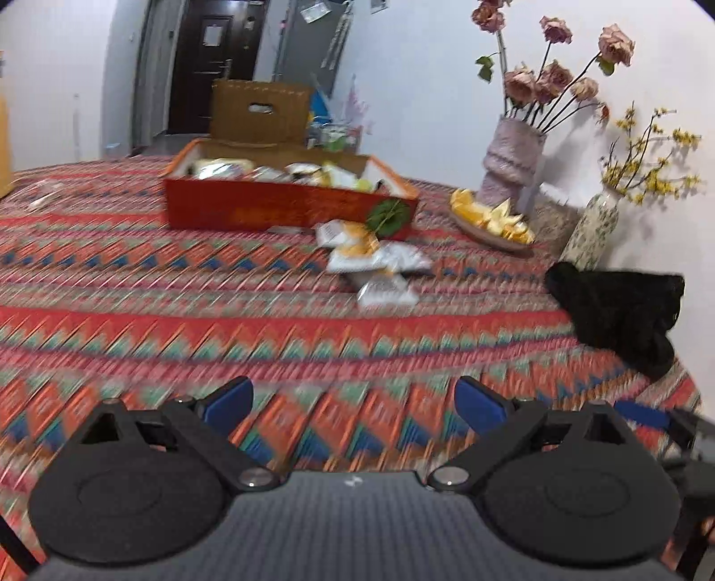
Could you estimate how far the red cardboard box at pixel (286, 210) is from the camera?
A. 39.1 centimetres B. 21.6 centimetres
A
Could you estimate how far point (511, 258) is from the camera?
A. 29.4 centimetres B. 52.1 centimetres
B
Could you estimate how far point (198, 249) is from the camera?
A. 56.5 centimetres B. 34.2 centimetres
B
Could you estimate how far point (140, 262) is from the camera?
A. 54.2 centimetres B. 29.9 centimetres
B
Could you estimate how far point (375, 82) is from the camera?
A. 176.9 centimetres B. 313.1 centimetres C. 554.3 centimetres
A
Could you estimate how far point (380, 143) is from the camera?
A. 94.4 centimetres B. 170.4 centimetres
B
